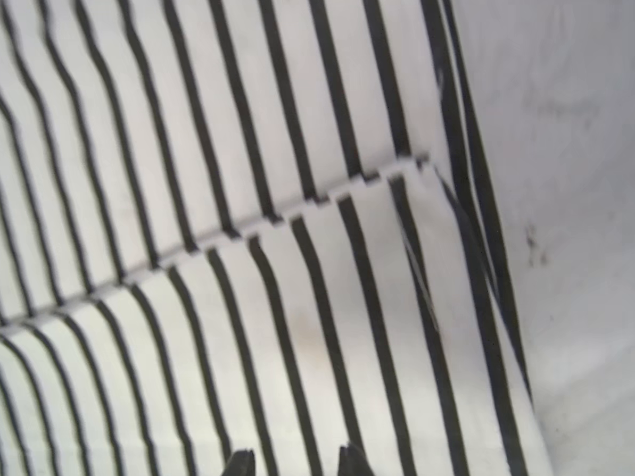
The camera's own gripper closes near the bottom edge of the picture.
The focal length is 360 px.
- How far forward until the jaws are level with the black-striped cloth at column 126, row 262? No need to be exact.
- Something like 8 centimeters.
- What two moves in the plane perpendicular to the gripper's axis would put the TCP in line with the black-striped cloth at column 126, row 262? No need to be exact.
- About 7 centimeters left and 2 centimeters up.
